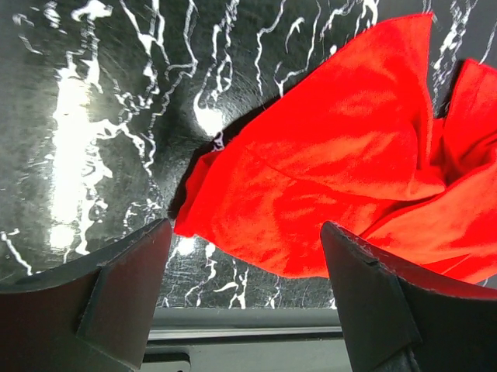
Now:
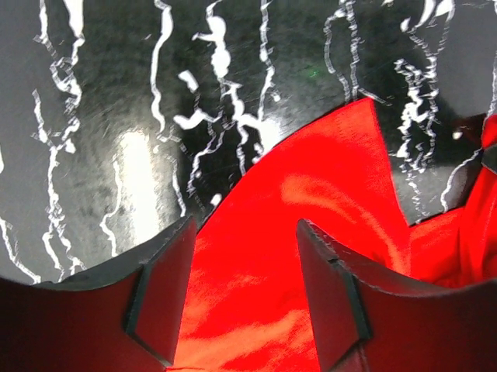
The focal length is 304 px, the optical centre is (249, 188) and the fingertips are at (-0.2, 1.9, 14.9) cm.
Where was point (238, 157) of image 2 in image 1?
[356, 25]
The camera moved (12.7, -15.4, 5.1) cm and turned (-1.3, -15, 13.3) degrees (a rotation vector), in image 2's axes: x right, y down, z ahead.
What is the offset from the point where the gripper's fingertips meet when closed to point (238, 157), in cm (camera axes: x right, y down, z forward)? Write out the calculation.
In image 1: (356, 25)
Lens distortion: small
Without the rotation = (356, 25) rotated by (1.3, 15, -13.3) degrees = (408, -38)
Disparity in y = -38 - 157 = -195 px
Pixels from centre = -38 - 188 = -226 px
Depth = (focal length * move down - pixels from centre * move ahead) / disparity = (304 * (-15.4) - (-226) * 5.1) / (-195) = (-4681.6 - (-1152.6)) / (-195) = -3529 / (-195) = 18.1 cm
Right of the camera = (x - centre x) * depth / focal length = (238 - 249) * 18.1 / 304 = -0.7 cm
Down from the camera = (y - centre y) * depth / focal length = (157 - 188) * 18.1 / 304 = -1.8 cm
Offset = (right, down, depth) - fingertips = (-0.7, -1.8, 18.1) - (-0.2, 1.9, 14.9) = (-0.5, -3.7, 3.2) cm
Would closing now pinch that exact spot? no
